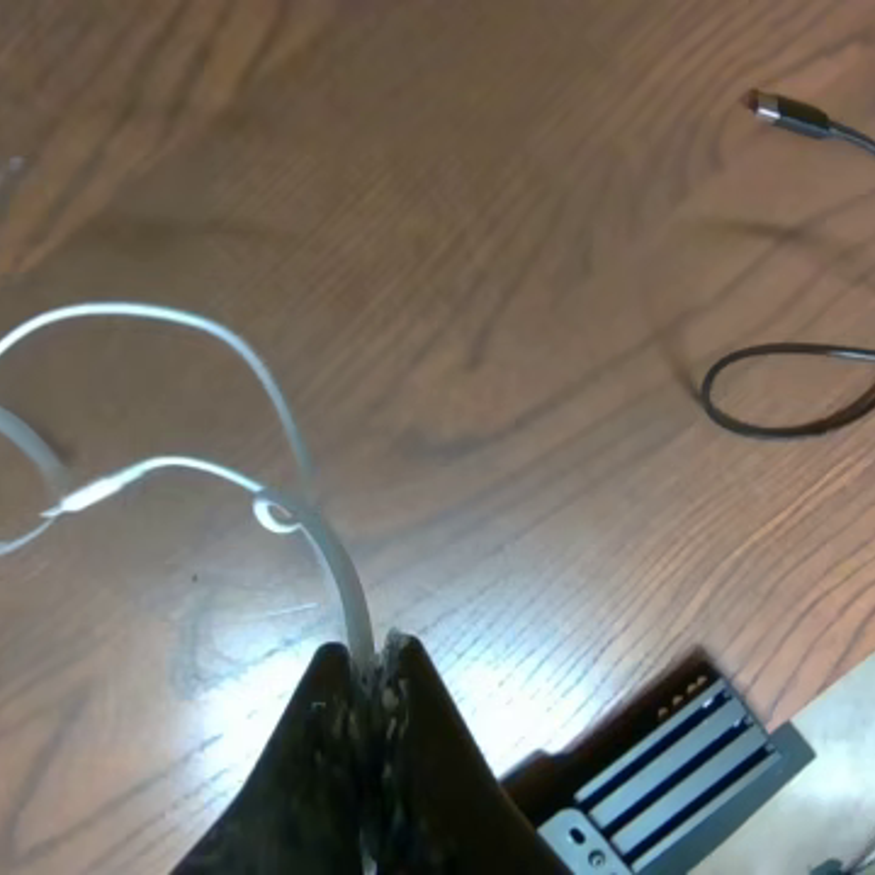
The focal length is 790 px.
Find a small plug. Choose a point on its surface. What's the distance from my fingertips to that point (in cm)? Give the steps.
Where the fingertips would meet: at (350, 723), depth ≈ 9.5 cm
Small plug: at (788, 113), depth ≈ 40.1 cm
Forward = object depth - fingertip depth = 40.1 - 9.5 = 30.6 cm
Right of the fingertips ≈ 22.4 cm
Down from the fingertips ≈ -19.9 cm
Distance = √(forward² + right² + down²) = √(30.6² + 22.4² + (-19.9)²) = 42.8 cm
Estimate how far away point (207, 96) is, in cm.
38.5
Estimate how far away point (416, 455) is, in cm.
41.1
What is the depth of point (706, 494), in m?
0.42
